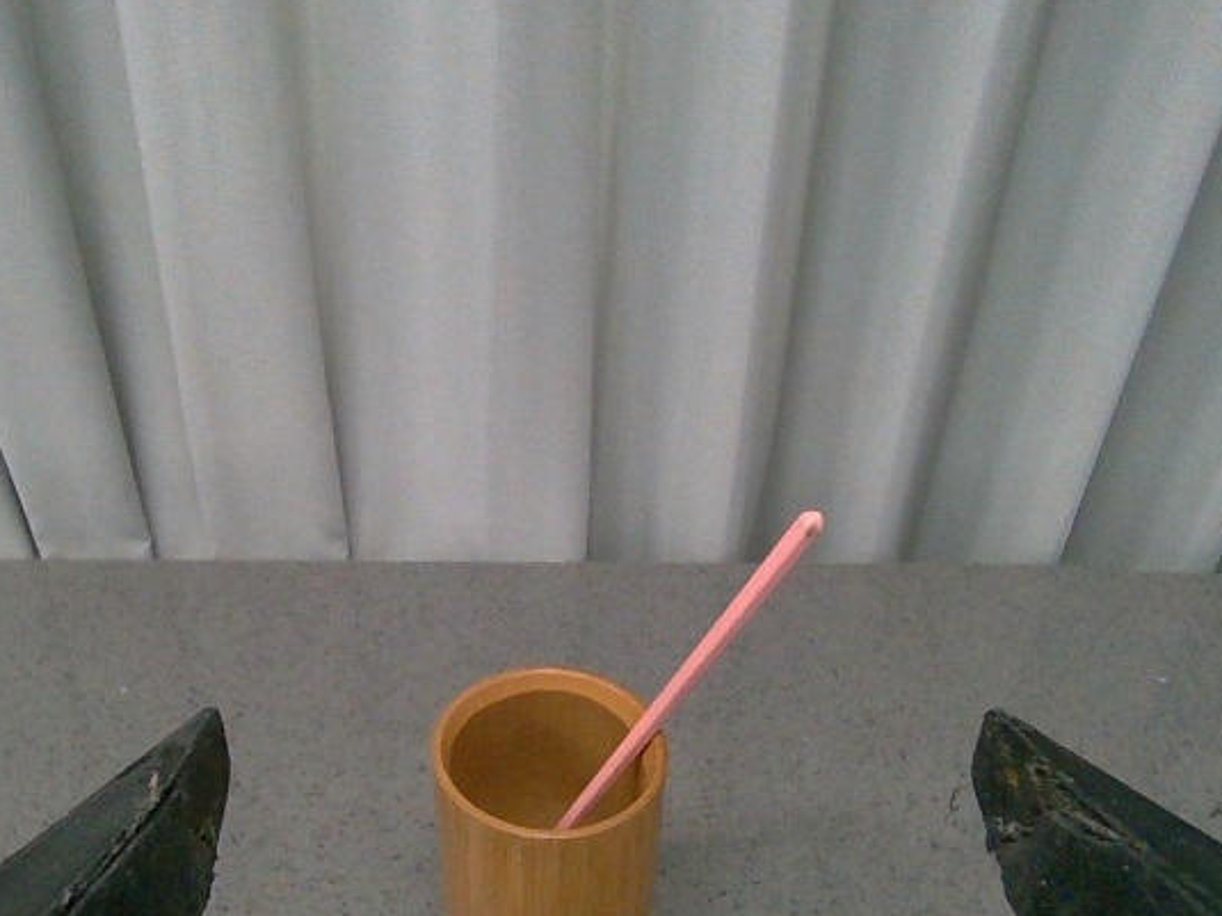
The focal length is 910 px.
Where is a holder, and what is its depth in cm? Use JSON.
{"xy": [551, 869], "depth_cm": 28.3}
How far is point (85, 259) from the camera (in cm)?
55.8
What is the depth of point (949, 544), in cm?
70.0
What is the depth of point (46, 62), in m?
0.498
